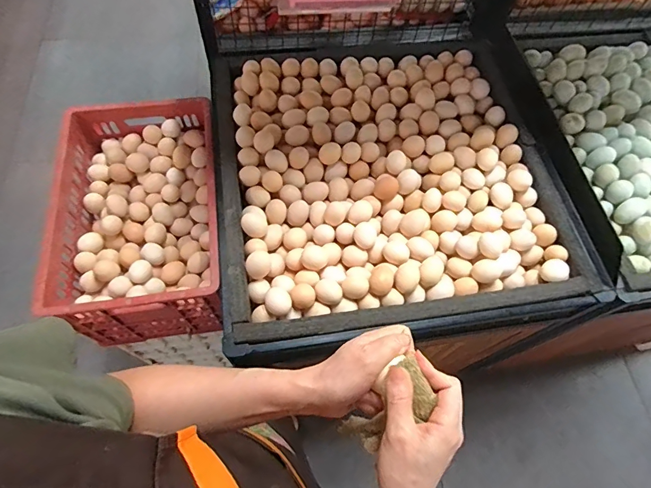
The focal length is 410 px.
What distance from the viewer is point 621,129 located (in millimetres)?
904

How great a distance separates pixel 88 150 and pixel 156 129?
0.551 feet

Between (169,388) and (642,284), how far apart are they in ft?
2.68

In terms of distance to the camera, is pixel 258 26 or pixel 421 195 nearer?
pixel 421 195

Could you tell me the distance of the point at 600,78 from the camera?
975 millimetres

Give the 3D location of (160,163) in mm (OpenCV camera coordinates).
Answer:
(-379, -185, 938)

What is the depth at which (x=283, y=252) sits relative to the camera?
0.80 metres

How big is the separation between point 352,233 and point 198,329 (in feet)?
1.37

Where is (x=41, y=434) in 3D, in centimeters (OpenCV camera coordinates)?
(-14.5, 9.7, 20.8)

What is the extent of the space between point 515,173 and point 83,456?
842 millimetres

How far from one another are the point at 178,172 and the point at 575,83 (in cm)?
95.6

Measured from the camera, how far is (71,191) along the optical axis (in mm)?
837

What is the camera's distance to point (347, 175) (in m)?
0.89

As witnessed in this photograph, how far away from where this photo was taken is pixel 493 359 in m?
1.22

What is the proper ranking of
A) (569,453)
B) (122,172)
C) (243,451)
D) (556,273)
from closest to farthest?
(243,451) < (556,273) < (122,172) < (569,453)

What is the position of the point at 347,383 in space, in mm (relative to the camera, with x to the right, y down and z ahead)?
(20, 128, 373)

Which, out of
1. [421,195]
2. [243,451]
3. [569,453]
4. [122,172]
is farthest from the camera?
[569,453]

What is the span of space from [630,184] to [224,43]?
37.55 inches

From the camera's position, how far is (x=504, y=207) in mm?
825

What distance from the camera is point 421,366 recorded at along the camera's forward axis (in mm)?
380

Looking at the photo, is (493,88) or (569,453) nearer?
(493,88)

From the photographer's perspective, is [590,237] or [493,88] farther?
[493,88]

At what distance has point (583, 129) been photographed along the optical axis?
0.92 m
